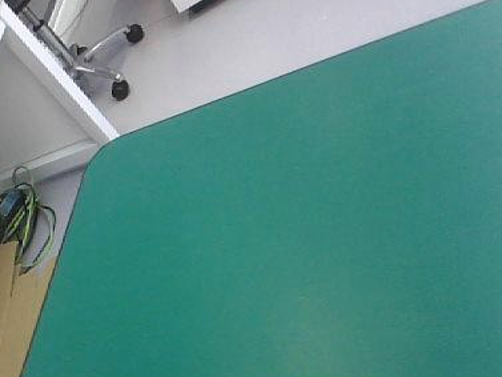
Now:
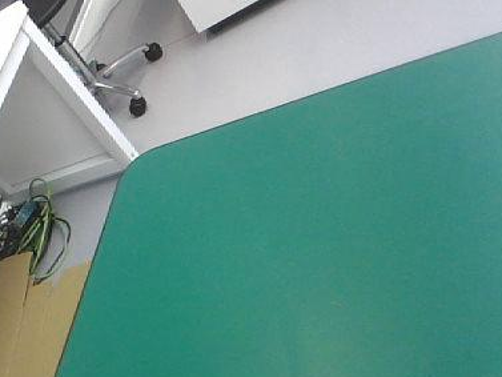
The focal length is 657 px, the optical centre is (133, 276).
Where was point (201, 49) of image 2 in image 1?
[182, 30]
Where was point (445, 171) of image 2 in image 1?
[410, 151]
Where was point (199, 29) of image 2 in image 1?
[180, 9]
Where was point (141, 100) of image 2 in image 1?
[124, 83]
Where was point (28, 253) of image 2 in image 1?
[14, 242]
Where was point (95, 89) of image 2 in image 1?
[76, 74]
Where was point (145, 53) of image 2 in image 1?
[126, 35]
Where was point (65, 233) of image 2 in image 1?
[51, 221]
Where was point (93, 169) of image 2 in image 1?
[76, 155]
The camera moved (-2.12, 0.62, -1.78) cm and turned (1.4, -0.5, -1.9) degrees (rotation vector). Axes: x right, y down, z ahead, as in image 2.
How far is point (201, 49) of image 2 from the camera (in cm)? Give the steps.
In image 1: (182, 30)
Lens distortion: small
Corrected for the turn = (182, 30) rotated by (-1.4, 0.5, 1.9) degrees = (195, 50)
Shift in x = 195 - 201 = -6 px, too small to triangulate
Estimated depth ≈ 234.9 cm
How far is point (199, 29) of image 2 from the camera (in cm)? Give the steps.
In image 1: (180, 9)
Lens distortion: small
Corrected for the turn = (180, 9) rotated by (-1.4, 0.5, 1.9) degrees = (194, 29)
Shift in x = 194 - 199 = -5 px, too small to triangulate
Estimated depth ≈ 238.9 cm
